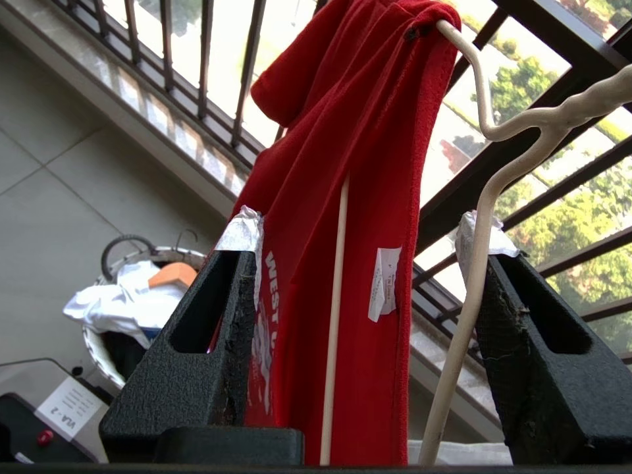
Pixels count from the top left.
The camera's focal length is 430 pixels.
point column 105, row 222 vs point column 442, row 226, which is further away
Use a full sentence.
Of the pair point column 105, row 222 and point column 442, row 226, the one farther out is point column 105, row 222.
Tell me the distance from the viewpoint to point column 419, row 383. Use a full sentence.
The estimated depth of point column 419, row 383 from the camera is 1.25 meters.
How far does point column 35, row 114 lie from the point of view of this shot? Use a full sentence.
In this image, the depth of point column 35, row 114 is roughly 1.56 meters.
